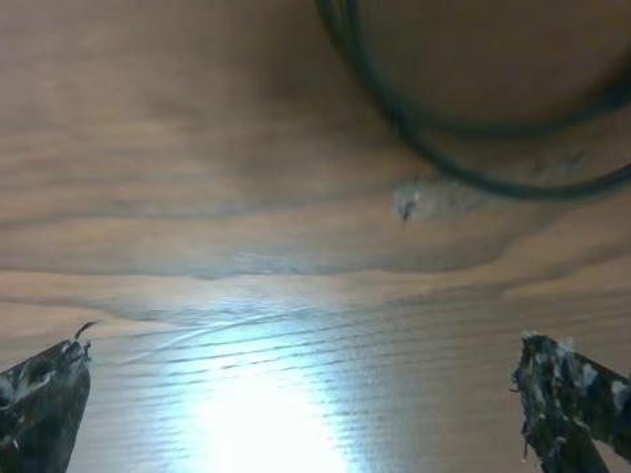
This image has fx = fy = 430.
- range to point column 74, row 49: 171mm
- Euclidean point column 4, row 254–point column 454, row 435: 215mm
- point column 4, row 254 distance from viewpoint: 182mm
